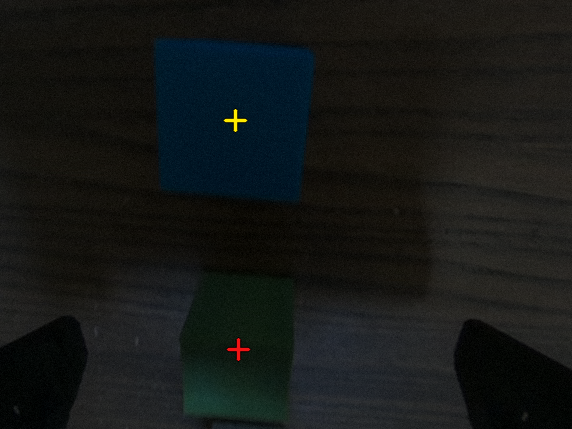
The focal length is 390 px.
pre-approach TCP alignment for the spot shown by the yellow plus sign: 6 mm left / 57 mm up
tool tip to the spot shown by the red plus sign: 12 mm
